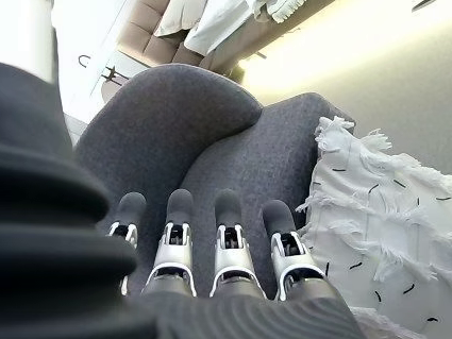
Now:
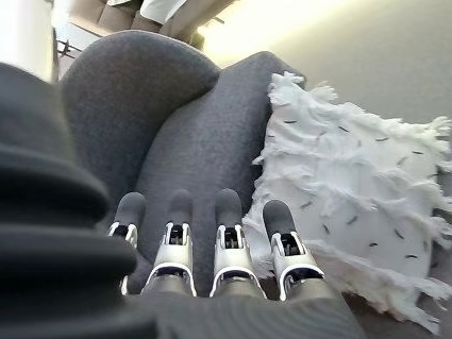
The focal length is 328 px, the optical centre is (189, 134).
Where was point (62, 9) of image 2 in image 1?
[112, 38]
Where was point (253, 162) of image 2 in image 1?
[296, 209]
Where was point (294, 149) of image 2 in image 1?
[342, 200]
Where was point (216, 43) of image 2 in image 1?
[256, 77]
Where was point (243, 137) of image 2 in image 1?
[285, 181]
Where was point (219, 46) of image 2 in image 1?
[259, 80]
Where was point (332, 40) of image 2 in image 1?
[382, 83]
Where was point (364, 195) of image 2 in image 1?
[423, 260]
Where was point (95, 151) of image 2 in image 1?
[130, 178]
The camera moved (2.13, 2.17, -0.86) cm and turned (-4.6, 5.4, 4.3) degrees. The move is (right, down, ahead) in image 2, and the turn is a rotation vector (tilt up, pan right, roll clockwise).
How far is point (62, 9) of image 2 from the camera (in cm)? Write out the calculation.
Match in image 1: (112, 38)
Lens distortion: small
With the camera's turn undone = (112, 38) rotated by (4.6, -5.4, -4.3) degrees = (67, 13)
Shift in x = 67 - 62 = 5 px, too small to triangulate
Depth: about 227.6 cm
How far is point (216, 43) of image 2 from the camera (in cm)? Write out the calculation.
Match in image 1: (256, 77)
Lens distortion: small
With the camera's turn undone = (256, 77) rotated by (4.6, -5.4, -4.3) degrees = (220, 47)
Shift in x = 220 - 216 = 4 px, too small to triangulate
Depth: about 199.6 cm
